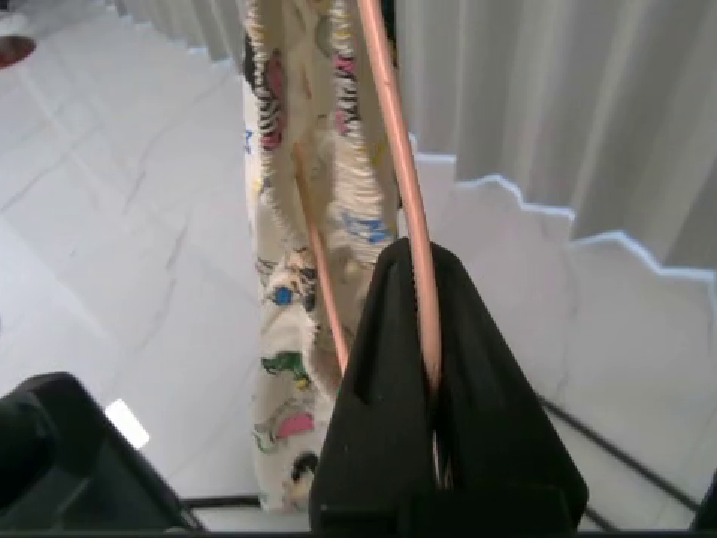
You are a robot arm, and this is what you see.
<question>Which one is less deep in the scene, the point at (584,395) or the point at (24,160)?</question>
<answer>point at (584,395)</answer>
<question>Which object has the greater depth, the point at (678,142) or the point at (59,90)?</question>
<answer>point at (59,90)</answer>
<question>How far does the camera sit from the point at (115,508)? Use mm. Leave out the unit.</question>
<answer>387</answer>
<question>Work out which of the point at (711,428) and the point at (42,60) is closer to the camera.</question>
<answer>point at (711,428)</answer>
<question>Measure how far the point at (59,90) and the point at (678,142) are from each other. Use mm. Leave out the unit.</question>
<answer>2486</answer>
